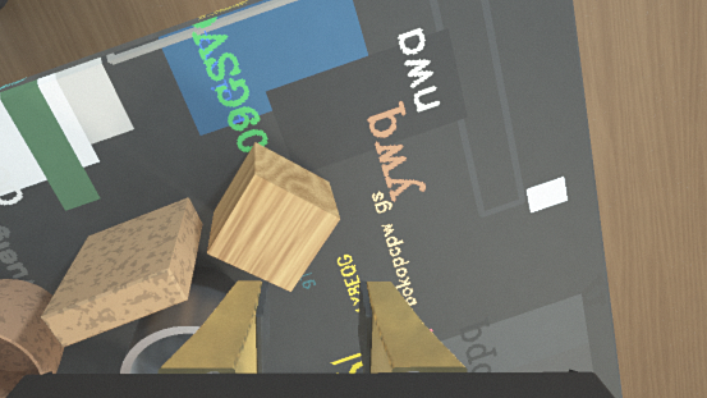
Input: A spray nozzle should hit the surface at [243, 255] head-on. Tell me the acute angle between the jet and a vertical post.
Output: 0 degrees.
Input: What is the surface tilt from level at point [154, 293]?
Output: 0 degrees.
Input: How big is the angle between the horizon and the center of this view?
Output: 64 degrees.
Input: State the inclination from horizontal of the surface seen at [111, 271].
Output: 90 degrees.
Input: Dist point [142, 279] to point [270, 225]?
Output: 4cm.
